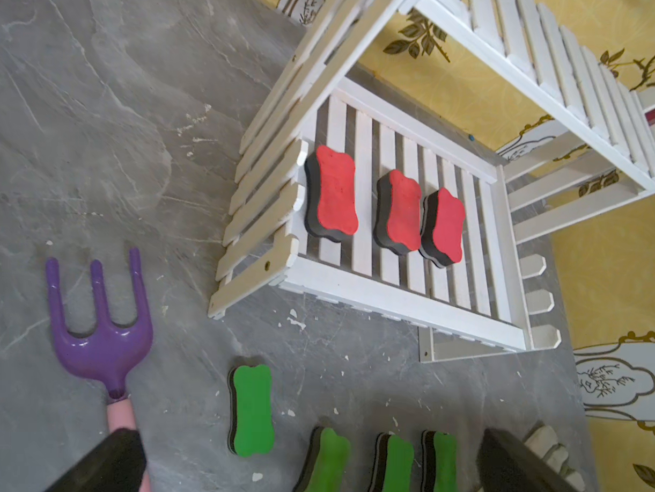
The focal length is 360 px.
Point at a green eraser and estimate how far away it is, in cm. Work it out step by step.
Location: (315, 491)
Opposite edges: (303, 468), (342, 479)
Apparent size = √((342 − 303)² + (479 − 468)²) = 41 px
Actual size ≈ 3.9 cm
Depth = focal length × actual size ÷ apparent size = 360 × 3.9 ÷ 41 = 34.2 cm
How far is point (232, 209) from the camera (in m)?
0.396
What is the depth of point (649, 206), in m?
0.708
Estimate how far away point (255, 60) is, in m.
0.498
